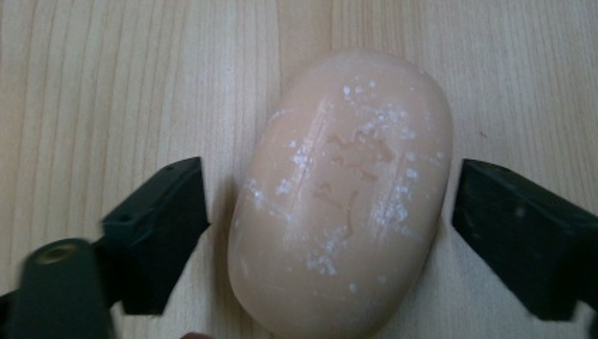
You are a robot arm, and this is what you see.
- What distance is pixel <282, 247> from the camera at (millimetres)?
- approx. 74 mm
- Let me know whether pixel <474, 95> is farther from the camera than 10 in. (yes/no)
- no
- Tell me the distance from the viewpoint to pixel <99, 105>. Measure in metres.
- approx. 0.117 m
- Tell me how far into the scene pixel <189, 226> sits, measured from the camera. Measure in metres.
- approx. 0.081 m
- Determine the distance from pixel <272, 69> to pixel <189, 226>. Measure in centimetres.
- approx. 6.7 cm
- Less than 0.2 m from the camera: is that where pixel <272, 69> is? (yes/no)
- yes
